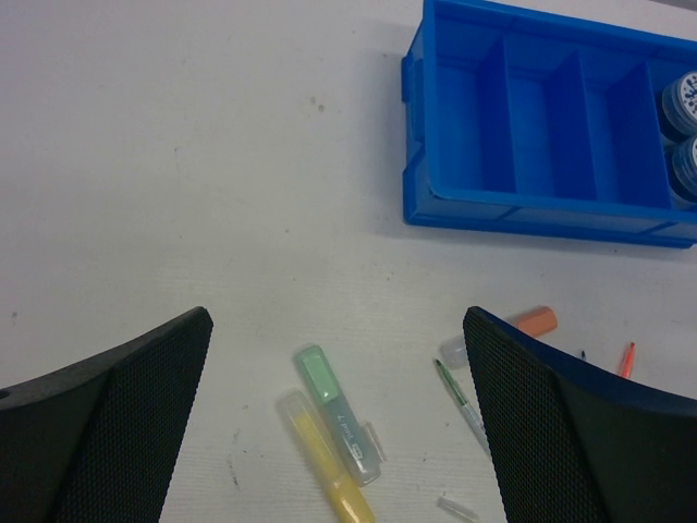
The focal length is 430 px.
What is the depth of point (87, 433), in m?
0.08
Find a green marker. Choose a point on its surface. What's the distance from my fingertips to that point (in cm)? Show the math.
Where the fingertips would meet: pixel (331, 335), depth ≈ 14.8 cm
Green marker: pixel (359, 454), depth ≈ 34.9 cm
Ahead = object depth - fingertip depth = 34.9 - 14.8 = 20.1 cm
Right of the fingertips ≈ 1.2 cm
Down from the fingertips ≈ 13.2 cm
Distance = √(ahead² + right² + down²) = √(20.1² + 1.2² + 13.2²) = 24.1 cm
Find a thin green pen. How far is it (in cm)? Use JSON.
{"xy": [468, 411], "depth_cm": 37.5}
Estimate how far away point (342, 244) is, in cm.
39.0
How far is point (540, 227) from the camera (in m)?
0.41
